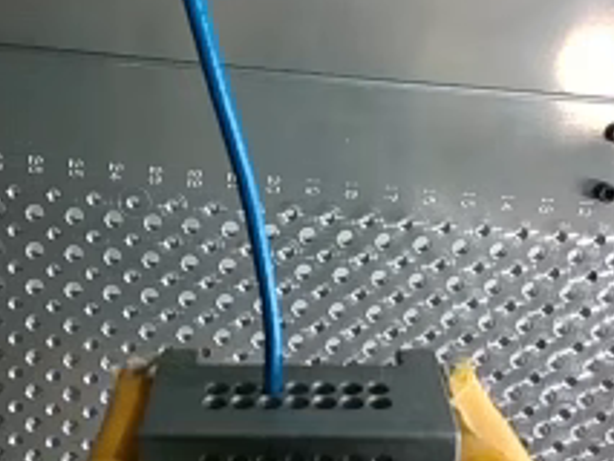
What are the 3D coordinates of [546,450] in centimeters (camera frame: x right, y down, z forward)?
(13.4, 12.4, 48.5)

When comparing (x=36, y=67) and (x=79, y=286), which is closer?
(x=36, y=67)

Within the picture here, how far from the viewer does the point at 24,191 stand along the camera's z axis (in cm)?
43.7

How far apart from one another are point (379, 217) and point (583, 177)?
0.104 m

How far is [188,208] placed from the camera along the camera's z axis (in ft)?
1.450

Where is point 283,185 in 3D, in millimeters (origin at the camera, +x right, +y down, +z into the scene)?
(-12, -23, 441)

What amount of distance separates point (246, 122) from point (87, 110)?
78mm

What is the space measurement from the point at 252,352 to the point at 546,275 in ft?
0.527

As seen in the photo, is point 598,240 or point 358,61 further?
point 598,240

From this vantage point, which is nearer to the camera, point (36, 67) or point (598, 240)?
point (36, 67)

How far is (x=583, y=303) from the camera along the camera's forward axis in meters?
0.463

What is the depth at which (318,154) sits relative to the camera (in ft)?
1.434

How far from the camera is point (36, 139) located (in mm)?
430

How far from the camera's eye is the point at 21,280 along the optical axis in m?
0.449

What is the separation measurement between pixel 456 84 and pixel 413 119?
0.026 meters

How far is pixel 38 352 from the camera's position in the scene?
1.518ft

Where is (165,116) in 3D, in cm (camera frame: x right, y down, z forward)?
(-7.0, -5.6, 43.0)

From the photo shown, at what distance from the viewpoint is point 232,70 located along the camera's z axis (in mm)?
425

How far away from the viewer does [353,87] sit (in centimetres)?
42.9

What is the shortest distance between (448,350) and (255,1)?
0.678 feet

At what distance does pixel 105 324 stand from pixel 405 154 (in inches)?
7.10
